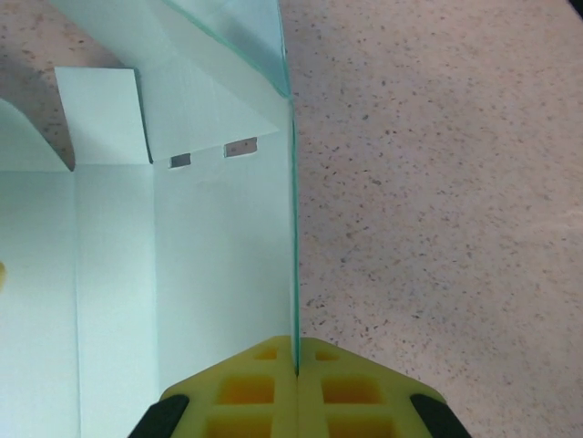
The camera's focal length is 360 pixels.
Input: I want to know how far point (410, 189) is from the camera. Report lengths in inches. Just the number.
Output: 10.5
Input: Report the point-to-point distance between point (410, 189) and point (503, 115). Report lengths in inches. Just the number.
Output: 4.9
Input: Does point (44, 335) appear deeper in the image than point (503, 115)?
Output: no
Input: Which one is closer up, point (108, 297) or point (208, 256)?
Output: point (208, 256)
